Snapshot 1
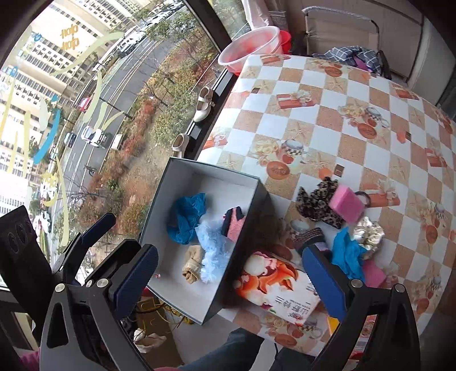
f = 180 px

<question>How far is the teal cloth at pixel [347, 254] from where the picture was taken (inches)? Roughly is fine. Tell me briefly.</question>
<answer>The teal cloth at pixel [347, 254] sits about 9 in away.</answer>
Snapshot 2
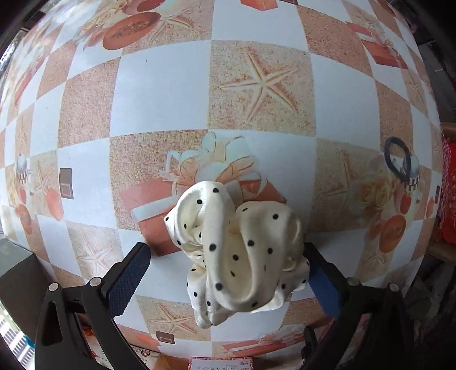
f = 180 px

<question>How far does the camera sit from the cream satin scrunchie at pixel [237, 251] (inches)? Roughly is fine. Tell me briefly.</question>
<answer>Somewhere near 3 in.</answer>
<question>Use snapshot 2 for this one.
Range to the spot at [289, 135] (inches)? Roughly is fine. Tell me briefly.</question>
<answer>Estimated at 4 in.</answer>
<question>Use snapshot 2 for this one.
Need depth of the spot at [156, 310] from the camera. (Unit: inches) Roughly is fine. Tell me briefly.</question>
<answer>It's 5 in away.</answer>
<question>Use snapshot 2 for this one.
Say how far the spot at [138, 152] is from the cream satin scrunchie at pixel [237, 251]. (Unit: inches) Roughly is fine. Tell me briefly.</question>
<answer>That's roughly 3 in.</answer>
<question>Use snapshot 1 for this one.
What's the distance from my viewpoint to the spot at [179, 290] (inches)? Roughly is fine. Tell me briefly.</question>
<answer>Estimated at 14 in.</answer>
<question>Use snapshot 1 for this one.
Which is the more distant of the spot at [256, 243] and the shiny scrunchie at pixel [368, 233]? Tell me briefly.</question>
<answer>Farther: the spot at [256, 243]</answer>
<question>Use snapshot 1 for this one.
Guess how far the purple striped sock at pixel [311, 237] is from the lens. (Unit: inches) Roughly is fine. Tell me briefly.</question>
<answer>It's about 11 in away.</answer>
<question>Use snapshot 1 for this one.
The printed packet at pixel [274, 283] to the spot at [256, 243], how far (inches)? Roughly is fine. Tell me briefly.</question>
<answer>Straight line: 4 in.</answer>
